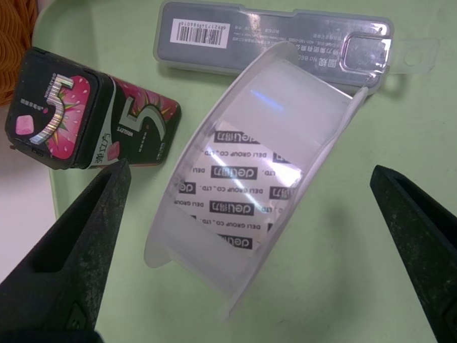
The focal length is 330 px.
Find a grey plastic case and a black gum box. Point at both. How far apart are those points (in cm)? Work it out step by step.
Grey plastic case: pixel (214, 36), depth ≈ 17.8 cm
Black gum box: pixel (86, 121), depth ≈ 13.0 cm
Difference across the image ≈ 7.5 cm
Depth difference = 17.8 − 13.0 = 4.8 cm
Total distance = √(difference across the image² + depth difference²) = √(7.5² + 4.8²) = 8.9 cm
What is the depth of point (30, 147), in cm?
13.8
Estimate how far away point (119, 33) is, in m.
0.212
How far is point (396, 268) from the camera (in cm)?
17.3
